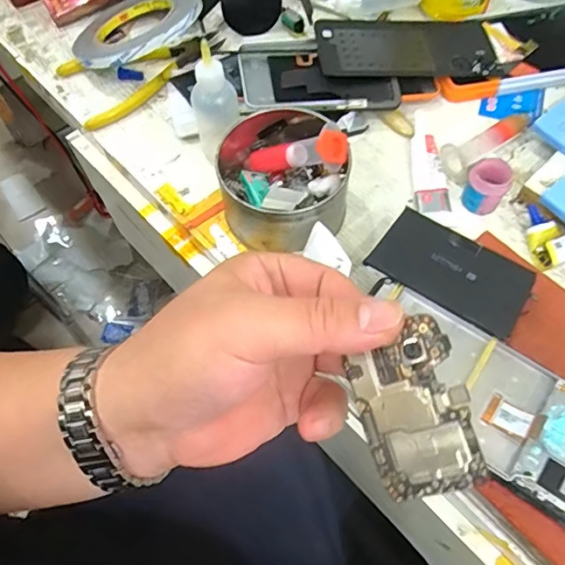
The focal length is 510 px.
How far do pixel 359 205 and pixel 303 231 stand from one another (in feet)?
0.25

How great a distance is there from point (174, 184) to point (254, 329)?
0.836 ft

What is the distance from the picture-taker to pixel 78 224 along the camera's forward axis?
4.386ft

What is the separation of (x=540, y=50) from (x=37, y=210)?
51.95 inches

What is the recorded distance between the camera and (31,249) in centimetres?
132.8

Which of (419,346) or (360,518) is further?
(360,518)

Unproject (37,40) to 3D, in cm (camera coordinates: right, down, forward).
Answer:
(-24.8, -24.4, 51.5)

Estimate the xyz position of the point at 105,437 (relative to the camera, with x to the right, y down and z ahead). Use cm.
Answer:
(-7.8, 6.8, 22.4)

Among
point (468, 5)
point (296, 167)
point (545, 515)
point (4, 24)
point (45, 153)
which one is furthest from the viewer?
point (45, 153)

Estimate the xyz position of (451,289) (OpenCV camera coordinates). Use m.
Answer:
(0.110, 0.005, 0.330)

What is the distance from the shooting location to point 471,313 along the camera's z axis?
32.2cm

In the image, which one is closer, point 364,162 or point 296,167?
point 296,167

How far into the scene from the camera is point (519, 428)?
0.933 ft

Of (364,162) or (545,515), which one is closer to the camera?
(545,515)

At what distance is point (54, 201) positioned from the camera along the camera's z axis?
140.0cm

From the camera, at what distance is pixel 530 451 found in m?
0.28

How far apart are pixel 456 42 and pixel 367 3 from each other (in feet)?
0.30

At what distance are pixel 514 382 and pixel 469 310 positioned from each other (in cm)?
5.0

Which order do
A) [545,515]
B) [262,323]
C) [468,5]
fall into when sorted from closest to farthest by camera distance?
1. [262,323]
2. [545,515]
3. [468,5]

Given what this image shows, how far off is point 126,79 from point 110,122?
56 millimetres

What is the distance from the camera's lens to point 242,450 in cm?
24.0

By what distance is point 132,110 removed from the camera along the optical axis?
1.512 feet

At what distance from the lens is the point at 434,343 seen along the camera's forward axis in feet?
0.65
